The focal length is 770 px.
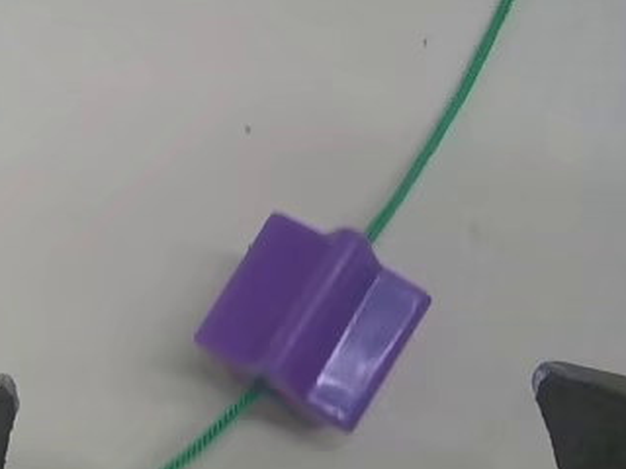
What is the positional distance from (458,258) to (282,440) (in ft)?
0.18

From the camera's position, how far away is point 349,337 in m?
0.14

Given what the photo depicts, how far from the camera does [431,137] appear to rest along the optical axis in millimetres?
180

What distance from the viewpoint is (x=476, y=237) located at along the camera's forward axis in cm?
17.1

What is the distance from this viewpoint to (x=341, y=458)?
0.486 feet

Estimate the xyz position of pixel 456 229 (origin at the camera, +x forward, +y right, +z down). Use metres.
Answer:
(0.171, 0.030, -0.001)

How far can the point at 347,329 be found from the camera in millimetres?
136

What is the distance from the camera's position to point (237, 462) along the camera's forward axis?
0.486 ft

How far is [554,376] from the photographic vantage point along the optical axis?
102mm

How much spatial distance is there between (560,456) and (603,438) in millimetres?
11

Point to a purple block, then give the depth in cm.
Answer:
(315, 321), 13.3 cm

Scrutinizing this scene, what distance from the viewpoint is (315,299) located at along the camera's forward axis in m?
0.13

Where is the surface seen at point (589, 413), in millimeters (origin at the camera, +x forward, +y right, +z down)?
(93, 32, 21)
